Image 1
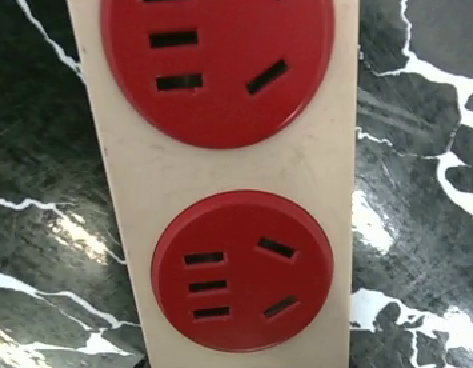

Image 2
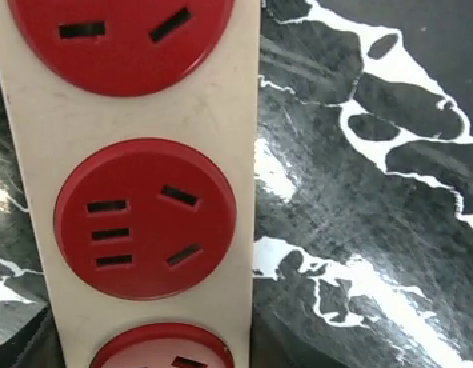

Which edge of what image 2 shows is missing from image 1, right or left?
right
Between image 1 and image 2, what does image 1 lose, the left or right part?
right
